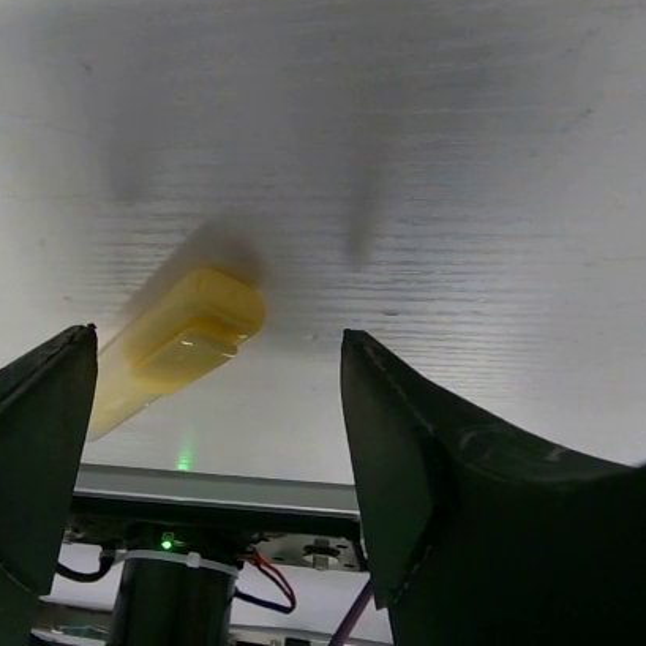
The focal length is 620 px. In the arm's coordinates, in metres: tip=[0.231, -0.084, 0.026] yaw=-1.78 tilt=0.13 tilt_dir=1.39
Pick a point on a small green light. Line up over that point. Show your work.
Small green light: at (166, 544)
Going straight down, the gripper lands at: (217, 333)
Offset right in the image ≈ -0.035 m
Offset up in the image ≈ -0.215 m
Image right, in the arm's axes = (cos(yaw), sin(yaw)) = (cos(-1.78), sin(-1.78)) = (-0.208, -0.978)
Image up, in the arm's axes = (-sin(yaw), cos(yaw)) = (0.978, -0.208)
Move = offset right * image right + offset up * image up = -0.035 * (-0.208, -0.978) + (-0.215) * (0.978, -0.208) = (-0.203, 0.079) m
Goal = tip + move = (0.231, -0.084) + (-0.203, 0.079) = (0.028, -0.005) m
Length of the move = sqrt((-0.203)^2 + 0.079^2) = 0.218 m
Lined up to begin with (within 0.02 m)? 0.218 >= 0.02, so no
